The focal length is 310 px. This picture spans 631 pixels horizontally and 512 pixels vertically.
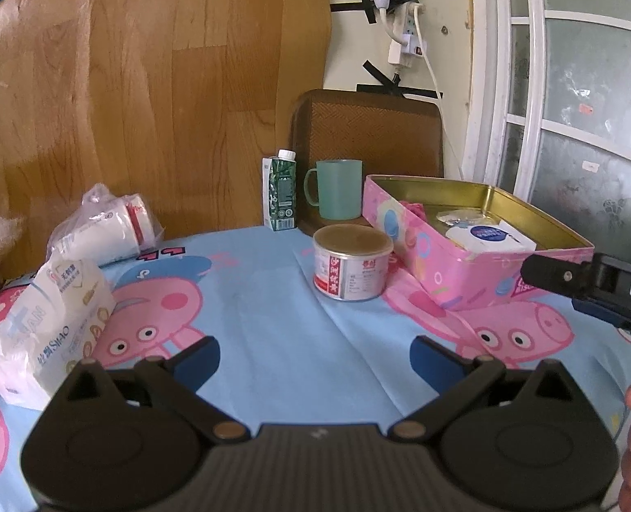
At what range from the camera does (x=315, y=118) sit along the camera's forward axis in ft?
1.652

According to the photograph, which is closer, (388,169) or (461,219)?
(461,219)

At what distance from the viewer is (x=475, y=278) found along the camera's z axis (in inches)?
11.06

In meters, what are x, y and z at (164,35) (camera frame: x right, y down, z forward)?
(-0.242, -0.355, 0.345)

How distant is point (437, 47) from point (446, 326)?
638 mm

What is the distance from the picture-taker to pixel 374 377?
22.2 cm

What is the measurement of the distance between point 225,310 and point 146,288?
0.116 meters

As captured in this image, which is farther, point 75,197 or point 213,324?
point 75,197

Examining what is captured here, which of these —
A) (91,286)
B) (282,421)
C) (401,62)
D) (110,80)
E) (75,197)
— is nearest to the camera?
(282,421)

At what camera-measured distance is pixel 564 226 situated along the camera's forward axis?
15.18 inches

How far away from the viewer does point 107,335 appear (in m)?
0.242

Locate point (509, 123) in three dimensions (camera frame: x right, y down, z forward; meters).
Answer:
(0.480, -0.334, 0.591)

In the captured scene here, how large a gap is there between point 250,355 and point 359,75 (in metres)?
0.535

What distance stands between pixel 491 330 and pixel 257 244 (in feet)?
1.074

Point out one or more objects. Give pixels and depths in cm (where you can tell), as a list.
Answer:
- round can (352, 263): 29.2 cm
- soft tissue pack (45, 335)
- cartoon-pig cloth (270, 314): 29.0 cm

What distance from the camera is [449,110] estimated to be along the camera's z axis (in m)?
0.631

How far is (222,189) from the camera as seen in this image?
51.3cm

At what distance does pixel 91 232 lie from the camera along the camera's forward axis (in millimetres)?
334
